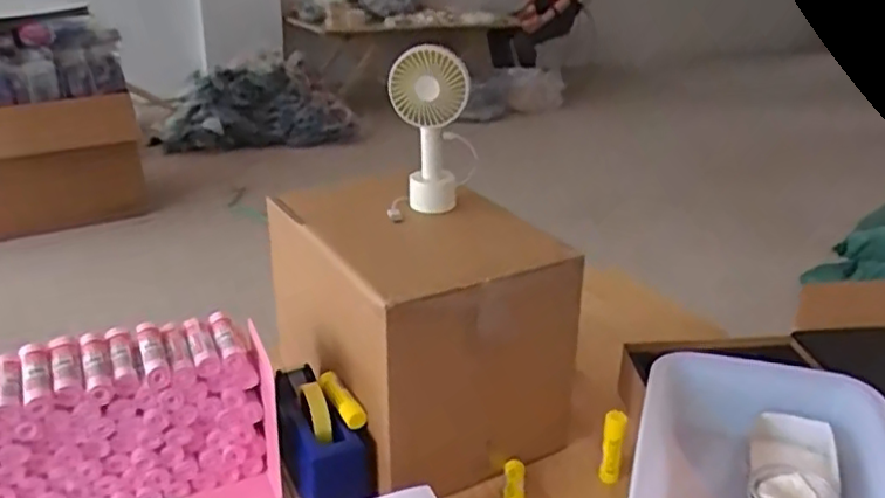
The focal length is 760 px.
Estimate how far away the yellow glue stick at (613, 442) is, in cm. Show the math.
Edge pixels: (617, 409), (605, 484)
Actual span ≈ 9.6 cm
Apparent span = sqrt((617 - 605)^2 + (484 - 409)^2) = 76 px
Depth = focal length * actual span / apparent span = 760 * 9.6 / 76 = 96.0 cm
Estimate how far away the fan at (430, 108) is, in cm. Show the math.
Edge pixels: (421, 44), (452, 209)
Actual span ≈ 22.3 cm
Apparent span = sqrt((452 - 421)^2 + (209 - 44)^2) = 168 px
Depth = focal length * actual span / apparent span = 760 * 22.3 / 168 = 100.9 cm
